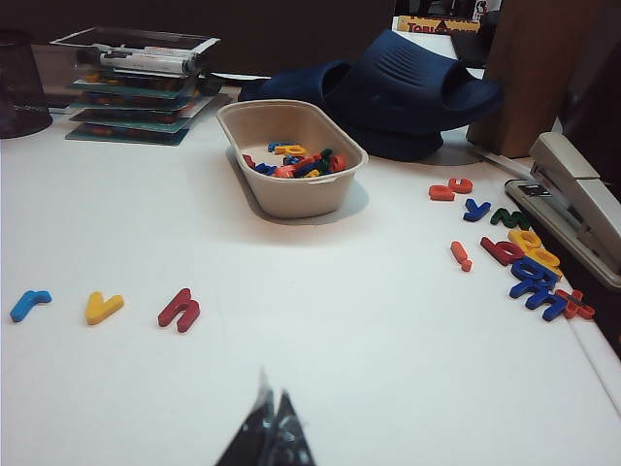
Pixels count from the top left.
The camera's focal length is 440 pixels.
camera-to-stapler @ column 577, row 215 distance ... 37.9 cm.
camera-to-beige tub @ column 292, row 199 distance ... 36.6 cm.
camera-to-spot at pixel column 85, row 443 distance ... 21.7 cm.
